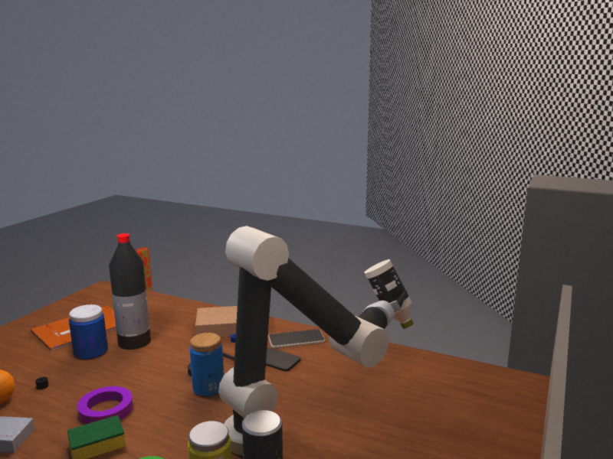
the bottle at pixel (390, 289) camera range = 4.3ft
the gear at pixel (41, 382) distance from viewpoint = 4.3ft
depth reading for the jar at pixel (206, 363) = 4.1ft
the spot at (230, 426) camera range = 3.7ft
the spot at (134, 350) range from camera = 4.9ft
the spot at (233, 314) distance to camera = 5.3ft
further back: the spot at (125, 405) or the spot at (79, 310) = the spot at (79, 310)
